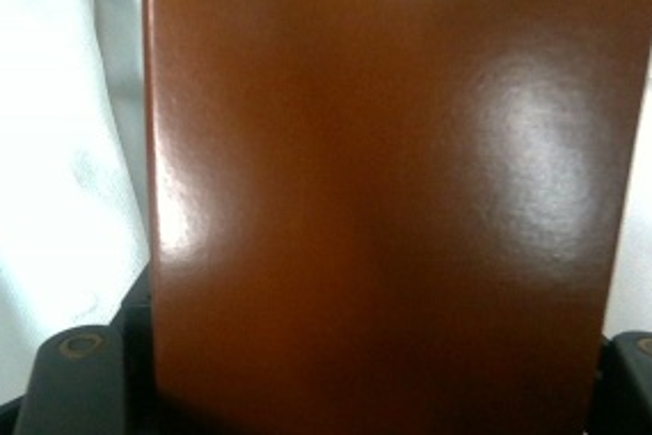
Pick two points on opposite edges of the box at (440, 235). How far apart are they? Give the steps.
True span ≈ 6.1 cm
Opposite edges: (154, 235), (616, 235)
Apparent span = 616 - 154 = 462 px
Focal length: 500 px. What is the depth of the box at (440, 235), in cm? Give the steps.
Distance = focal length * true span / apparent span = 500 * 6.1 / 462 = 6.6 cm
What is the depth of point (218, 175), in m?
0.065
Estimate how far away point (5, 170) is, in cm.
12.8
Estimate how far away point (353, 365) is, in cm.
7.0
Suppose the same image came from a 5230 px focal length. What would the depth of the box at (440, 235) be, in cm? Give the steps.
Distance = focal length * true span / apparent span = 5230 * 6.1 / 462 = 69.1 cm
